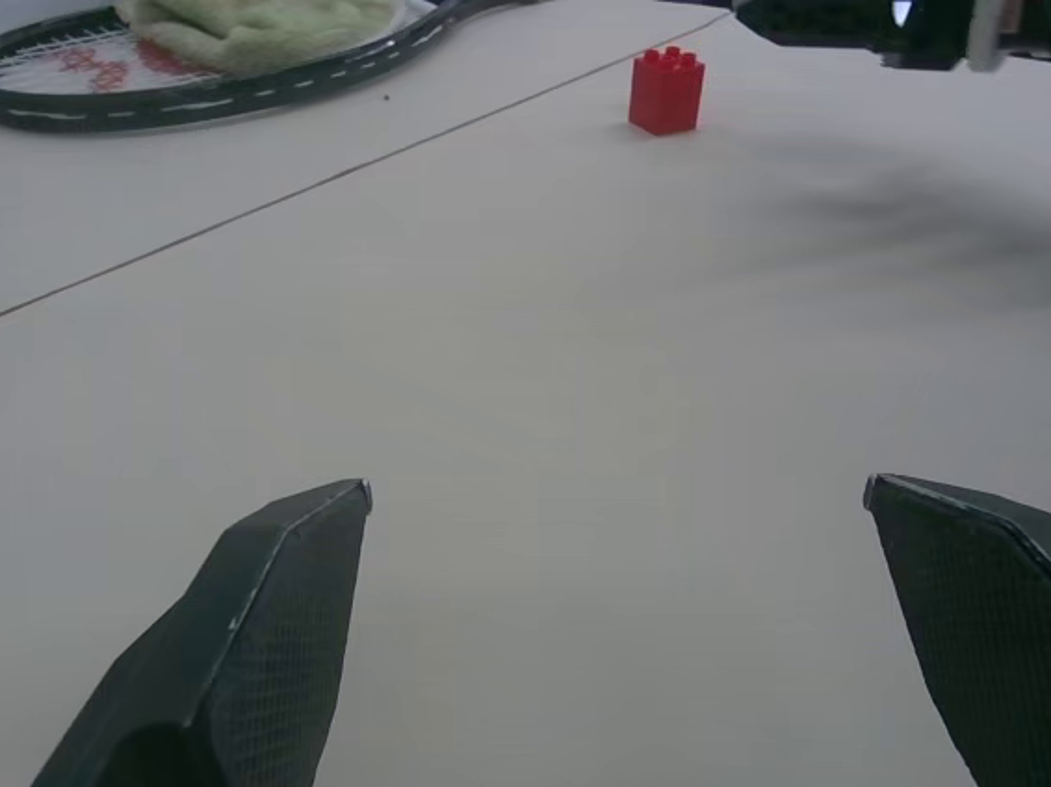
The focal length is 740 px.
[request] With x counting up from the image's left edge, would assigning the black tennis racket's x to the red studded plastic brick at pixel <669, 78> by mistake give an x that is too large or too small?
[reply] too small
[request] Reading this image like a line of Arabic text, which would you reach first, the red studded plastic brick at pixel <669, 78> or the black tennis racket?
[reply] the red studded plastic brick
